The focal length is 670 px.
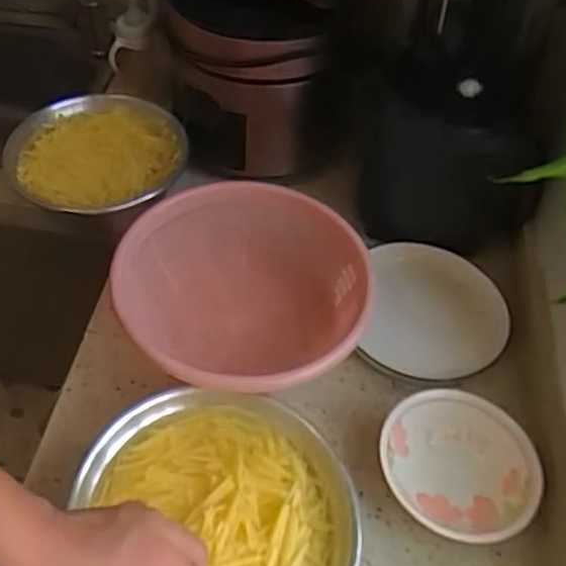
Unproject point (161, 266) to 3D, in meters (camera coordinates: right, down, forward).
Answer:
(-0.154, -0.021, 0.826)

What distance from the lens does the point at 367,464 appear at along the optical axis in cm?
74.5

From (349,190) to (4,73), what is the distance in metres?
0.782

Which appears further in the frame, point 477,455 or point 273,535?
point 477,455

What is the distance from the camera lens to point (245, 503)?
0.619 m

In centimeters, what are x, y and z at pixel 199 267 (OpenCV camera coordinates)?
(-10.8, -2.0, 85.0)

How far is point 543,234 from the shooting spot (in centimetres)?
87.5

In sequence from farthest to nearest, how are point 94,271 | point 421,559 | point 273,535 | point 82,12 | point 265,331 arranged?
point 82,12 > point 94,271 > point 265,331 > point 421,559 > point 273,535

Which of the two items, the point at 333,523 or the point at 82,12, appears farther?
the point at 82,12

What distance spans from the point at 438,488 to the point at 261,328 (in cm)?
26.6

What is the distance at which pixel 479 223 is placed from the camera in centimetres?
90.5

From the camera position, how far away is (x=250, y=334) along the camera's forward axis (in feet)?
2.762

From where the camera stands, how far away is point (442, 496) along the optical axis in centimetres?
71.8

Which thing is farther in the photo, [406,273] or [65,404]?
[406,273]

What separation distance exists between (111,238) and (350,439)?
435 mm

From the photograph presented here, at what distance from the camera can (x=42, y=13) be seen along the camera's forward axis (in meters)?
1.184

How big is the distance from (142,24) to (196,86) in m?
0.198

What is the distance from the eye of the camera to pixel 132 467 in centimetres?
64.0

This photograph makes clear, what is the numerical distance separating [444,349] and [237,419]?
0.377 metres

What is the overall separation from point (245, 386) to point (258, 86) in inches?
15.63

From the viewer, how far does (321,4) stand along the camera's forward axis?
33.22 inches

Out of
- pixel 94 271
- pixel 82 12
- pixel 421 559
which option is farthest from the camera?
pixel 82 12

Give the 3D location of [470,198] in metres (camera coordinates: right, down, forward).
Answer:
(0.238, -0.110, 0.887)
